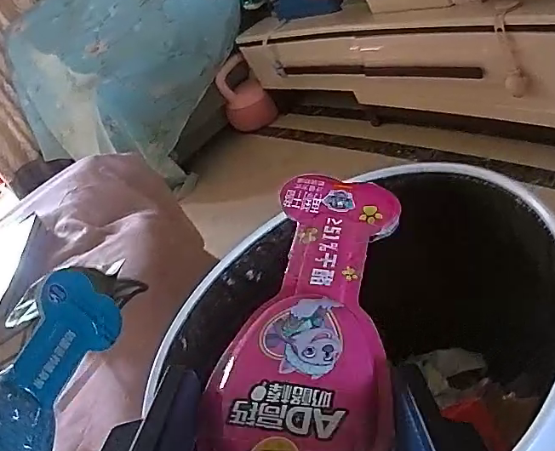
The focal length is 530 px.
greater camera distance (point 102,37, point 386,385) = point 102,37
deeper object, the pink wrapper at pixel 300,383 vs point 310,132 = point 310,132
nearer item, point 490,123 vs point 335,152 = point 490,123
point 6,250 compared to point 360,386, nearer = point 360,386
